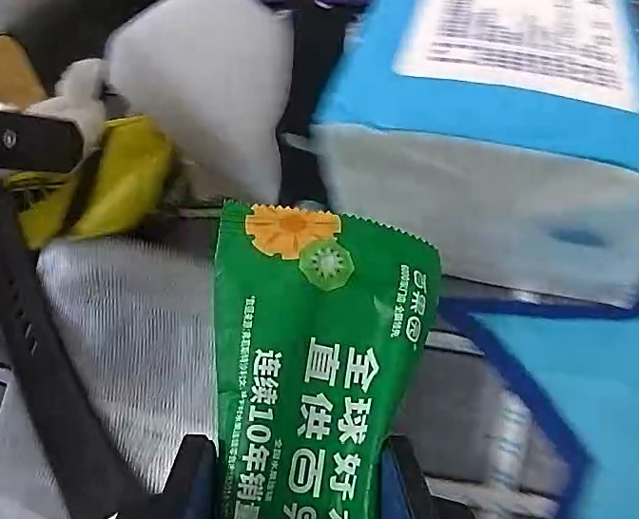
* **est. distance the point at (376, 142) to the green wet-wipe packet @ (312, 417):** 6.8 cm
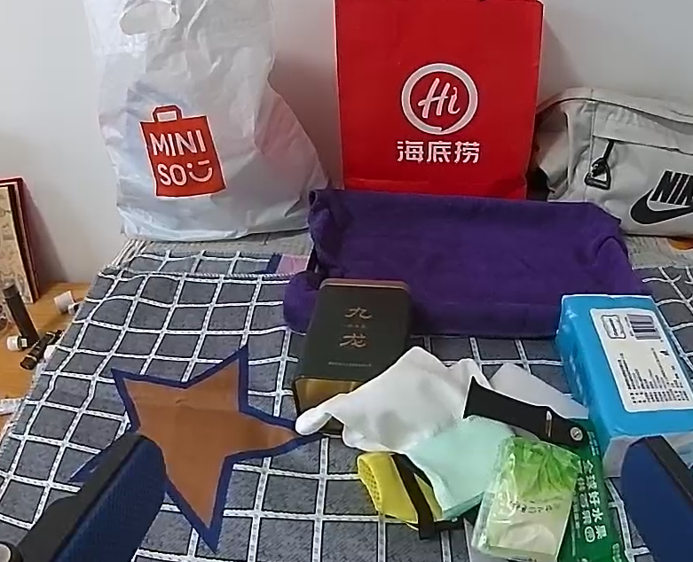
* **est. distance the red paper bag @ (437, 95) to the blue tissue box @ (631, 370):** 36.5 cm
